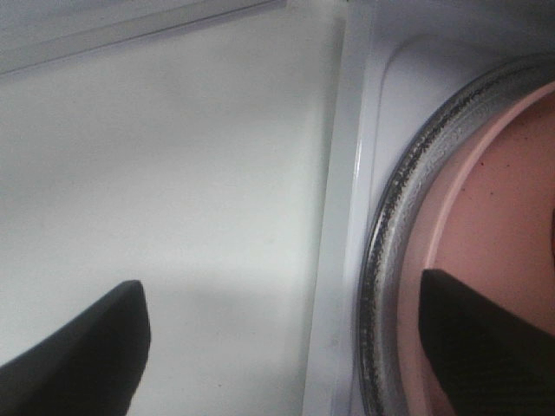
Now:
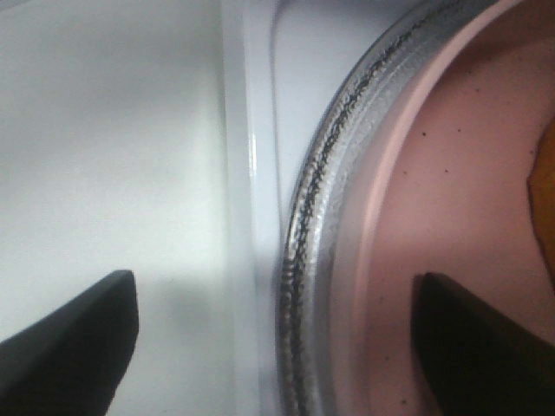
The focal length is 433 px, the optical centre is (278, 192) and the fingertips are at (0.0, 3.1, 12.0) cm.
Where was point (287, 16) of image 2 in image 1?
[396, 63]
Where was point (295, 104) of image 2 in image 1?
[392, 125]
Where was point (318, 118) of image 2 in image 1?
[405, 139]
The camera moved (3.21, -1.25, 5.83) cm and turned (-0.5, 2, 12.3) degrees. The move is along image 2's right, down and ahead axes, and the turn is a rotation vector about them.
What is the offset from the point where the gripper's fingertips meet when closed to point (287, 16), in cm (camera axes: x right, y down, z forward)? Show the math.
Match in image 1: (396, 63)
Lens distortion: small
With the camera's turn undone = (396, 63) rotated by (0.5, -2, -12.3) degrees = (350, 39)
Shift in x = 350 − 287 = 63 px
Pixels from centre = 350 − 278 = 72 px
Depth = (focal length × move right − pixels from centre × move ahead) / shift = (433 × 3.21 − 72 × 5.83) / 63 = (1389.93 − 419.76) / 63 = 970.17 / 63 = 15.4 cm
Right of the camera = (x − centre x) × depth / focal length = (287 − 278) × 15.4 / 433 = 0.3 cm
Down from the camera = (y − centre y) × depth / focal length = (16 − 192) × 15.4 / 433 = -6.3 cm
From the fingertips = (right, down, depth) − fingertips = (0.3, -6.3, 15.4) − (0.0, 3.1, 12.0) = (0.3, -9.4, 3.4) cm
Would the fingertips close on that exact spot? no
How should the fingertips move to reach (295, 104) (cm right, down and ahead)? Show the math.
Match in image 1: (392, 125)
Lens distortion: small
With the camera's turn undone = (392, 125) rotated by (0.5, -2, -12.3) degrees = (359, 101)
Shift in x = 359 − 295 = 64 px
Pixels from centre = 359 − 278 = 81 px
Depth = (focal length × move right − pixels from centre × move ahead) / shift = (433 × 3.21 − 81 × 5.83) / 64 = (1389.93 − 472.23) / 64 = 917.7 / 64 = 14.3 cm
Right of the camera = (x − centre x) × depth / focal length = (295 − 278) × 14.3 / 433 = 0.6 cm
Down from the camera = (y − centre y) × depth / focal length = (104 − 192) × 14.3 / 433 = -2.9 cm
From the fingertips = (right, down, depth) − fingertips = (0.6, -2.9, 14.3) − (0.0, 3.1, 12.0) = (0.6, -6.0, 2.3) cm
Would the fingertips close on that exact spot? no
